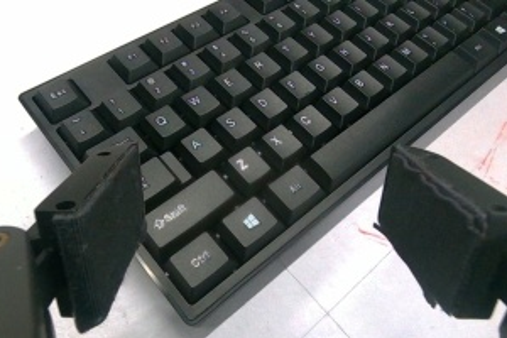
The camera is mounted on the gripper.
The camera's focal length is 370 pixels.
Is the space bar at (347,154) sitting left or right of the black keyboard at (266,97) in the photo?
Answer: Right
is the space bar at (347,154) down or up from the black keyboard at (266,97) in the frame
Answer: Down
